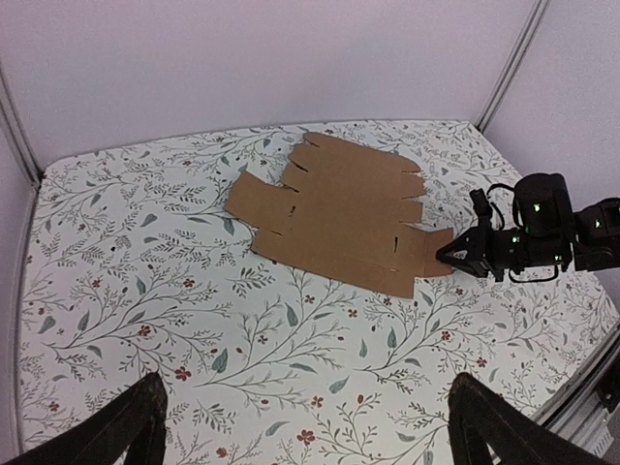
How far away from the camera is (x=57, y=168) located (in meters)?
0.514

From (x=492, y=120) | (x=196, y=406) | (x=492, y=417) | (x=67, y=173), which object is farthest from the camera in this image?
(x=492, y=120)

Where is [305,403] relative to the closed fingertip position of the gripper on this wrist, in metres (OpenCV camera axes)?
(-0.002, 0.156, 0.262)

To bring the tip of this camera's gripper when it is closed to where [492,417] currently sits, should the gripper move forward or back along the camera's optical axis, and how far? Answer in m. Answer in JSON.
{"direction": "back", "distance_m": 0.026}

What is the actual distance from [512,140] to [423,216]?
522 millimetres

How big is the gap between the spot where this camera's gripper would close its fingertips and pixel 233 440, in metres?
0.301

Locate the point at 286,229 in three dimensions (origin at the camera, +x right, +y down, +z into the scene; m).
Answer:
(-0.032, 0.003, 0.512)

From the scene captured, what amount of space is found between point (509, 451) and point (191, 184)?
0.558 meters

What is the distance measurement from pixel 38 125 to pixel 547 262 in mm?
857

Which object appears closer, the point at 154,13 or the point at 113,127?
the point at 154,13

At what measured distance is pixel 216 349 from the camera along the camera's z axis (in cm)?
37.9

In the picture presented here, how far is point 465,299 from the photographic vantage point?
0.485 meters

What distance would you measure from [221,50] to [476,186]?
0.604 meters

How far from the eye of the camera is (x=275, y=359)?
385 mm

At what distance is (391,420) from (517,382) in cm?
22.6

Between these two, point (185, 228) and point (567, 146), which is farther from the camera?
point (567, 146)

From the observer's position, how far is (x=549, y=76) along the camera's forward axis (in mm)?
656

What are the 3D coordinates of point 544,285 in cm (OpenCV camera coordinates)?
(47.3, 11.5, 53.4)

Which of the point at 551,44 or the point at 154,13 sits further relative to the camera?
the point at 551,44

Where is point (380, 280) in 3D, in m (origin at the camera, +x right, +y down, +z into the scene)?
(0.110, 0.079, 0.482)

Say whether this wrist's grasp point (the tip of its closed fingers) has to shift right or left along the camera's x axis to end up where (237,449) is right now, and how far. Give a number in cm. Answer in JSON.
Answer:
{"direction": "left", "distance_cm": 7.8}

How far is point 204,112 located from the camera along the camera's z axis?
0.602 meters

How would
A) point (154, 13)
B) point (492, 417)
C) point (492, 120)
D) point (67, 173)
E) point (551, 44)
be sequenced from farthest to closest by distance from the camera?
point (492, 120), point (551, 44), point (67, 173), point (154, 13), point (492, 417)

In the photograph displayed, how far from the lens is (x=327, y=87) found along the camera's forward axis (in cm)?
65.8

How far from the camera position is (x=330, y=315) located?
0.435 m

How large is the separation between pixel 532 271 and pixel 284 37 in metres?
0.656

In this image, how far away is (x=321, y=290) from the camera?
18.01 inches
